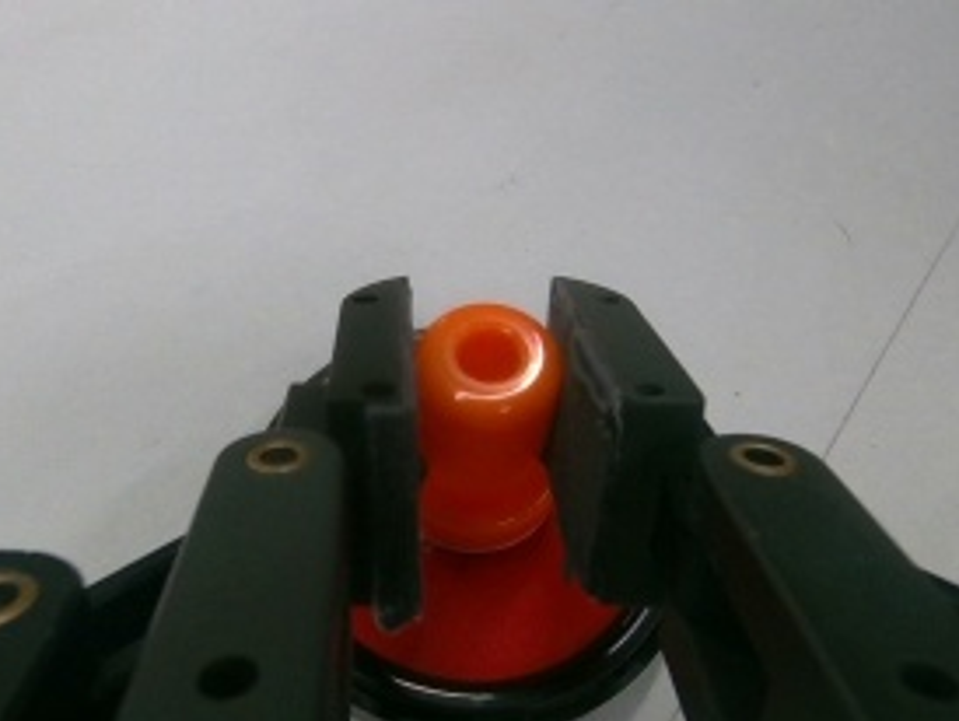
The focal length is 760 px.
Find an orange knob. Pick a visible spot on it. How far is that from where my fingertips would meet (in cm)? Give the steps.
Where the fingertips would meet: pixel (460, 387), depth ≈ 10.8 cm
Orange knob: pixel (484, 351), depth ≈ 9.8 cm
Forward = object depth - fingertip depth = 9.8 - 10.8 = -1.0 cm
Right of the fingertips ≈ 0.3 cm
Down from the fingertips ≈ -0.4 cm
Total distance = sqrt(forward^2 + right^2 + down^2) = sqrt((-1.0)^2 + 0.3^2 + (-0.4)^2) = 1.1 cm
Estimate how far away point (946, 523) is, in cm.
13.1
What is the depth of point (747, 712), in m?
0.066
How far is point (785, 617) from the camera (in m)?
0.056
